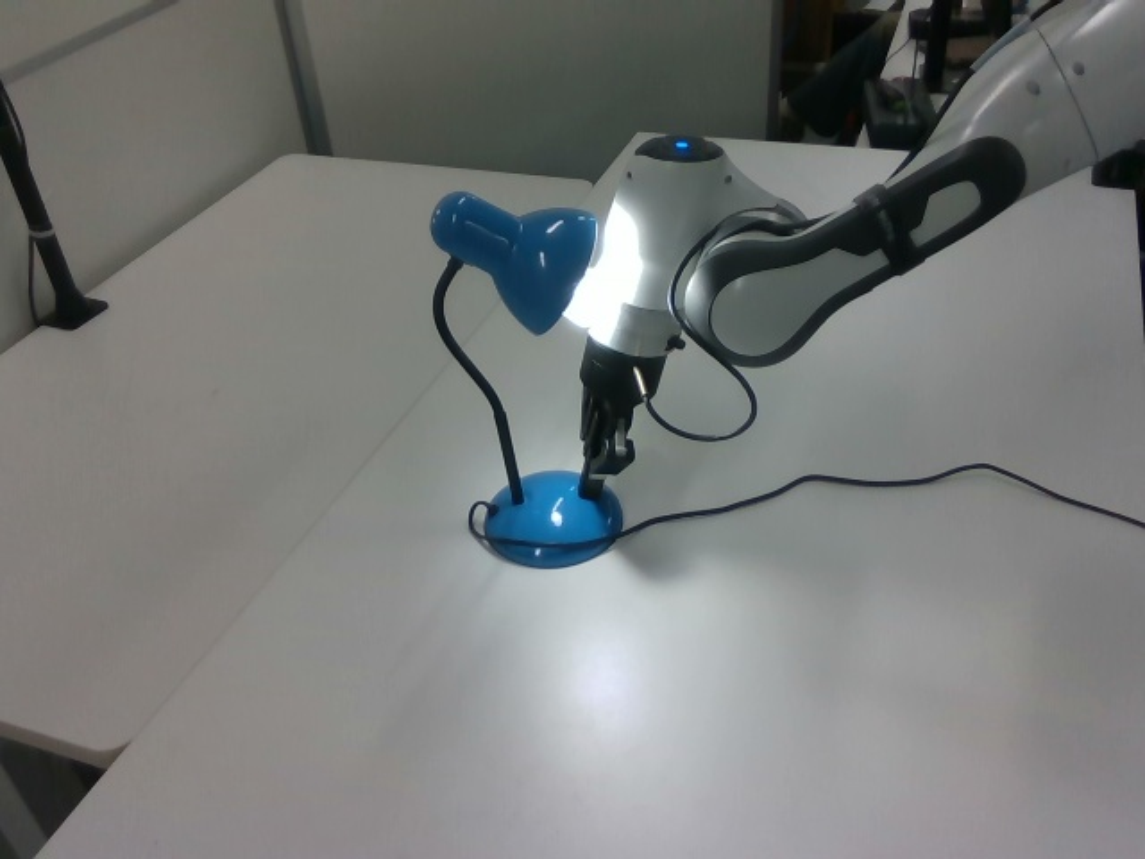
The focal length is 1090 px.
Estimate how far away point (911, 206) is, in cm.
77.5
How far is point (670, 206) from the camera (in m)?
0.868
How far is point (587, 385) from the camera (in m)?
0.984
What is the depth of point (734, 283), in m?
0.807
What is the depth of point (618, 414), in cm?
98.3
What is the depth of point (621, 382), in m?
0.966
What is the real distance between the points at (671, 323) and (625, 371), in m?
0.061
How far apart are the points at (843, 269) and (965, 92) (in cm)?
15.8
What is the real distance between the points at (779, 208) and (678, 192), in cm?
9.0
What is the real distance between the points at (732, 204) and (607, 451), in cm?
24.5
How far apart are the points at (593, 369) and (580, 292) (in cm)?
7.0
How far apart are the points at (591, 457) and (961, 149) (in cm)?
43.3
